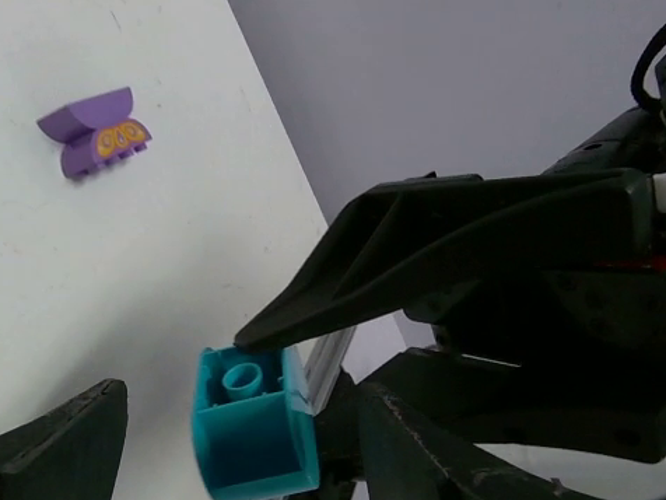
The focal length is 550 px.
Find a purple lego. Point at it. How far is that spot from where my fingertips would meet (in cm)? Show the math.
Where the fingertips would meet: pixel (241, 392), depth ≈ 14.9 cm
Purple lego: pixel (95, 128), depth ≈ 35.2 cm
Forward = object depth - fingertip depth = 35.2 - 14.9 = 20.3 cm
Right of the fingertips ≈ -10.1 cm
Down from the fingertips ≈ -14.7 cm
Distance = √(forward² + right² + down²) = √(20.3² + (-10.1)² + (-14.7)²) = 27.0 cm
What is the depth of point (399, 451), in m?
0.104
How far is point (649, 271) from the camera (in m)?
0.150
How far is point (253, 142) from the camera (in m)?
0.571
